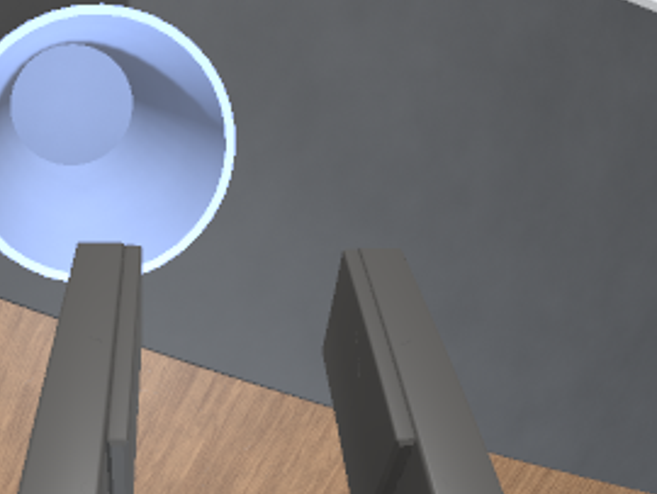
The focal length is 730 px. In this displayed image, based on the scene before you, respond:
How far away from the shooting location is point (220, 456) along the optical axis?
119.5 cm

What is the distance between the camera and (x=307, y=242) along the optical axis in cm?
38.2

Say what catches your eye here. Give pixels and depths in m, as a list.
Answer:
- cup (93, 137): 0.317 m

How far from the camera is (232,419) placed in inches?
46.46

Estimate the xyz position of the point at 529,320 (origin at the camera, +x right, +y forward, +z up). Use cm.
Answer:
(13.2, 46.4, -4.7)

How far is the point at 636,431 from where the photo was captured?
558mm

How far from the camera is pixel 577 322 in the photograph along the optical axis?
48.5 cm

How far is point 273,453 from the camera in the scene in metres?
1.236

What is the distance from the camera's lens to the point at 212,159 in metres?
0.238

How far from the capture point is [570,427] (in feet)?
1.700

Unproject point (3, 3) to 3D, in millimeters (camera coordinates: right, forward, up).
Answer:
(-140, 285, 108)
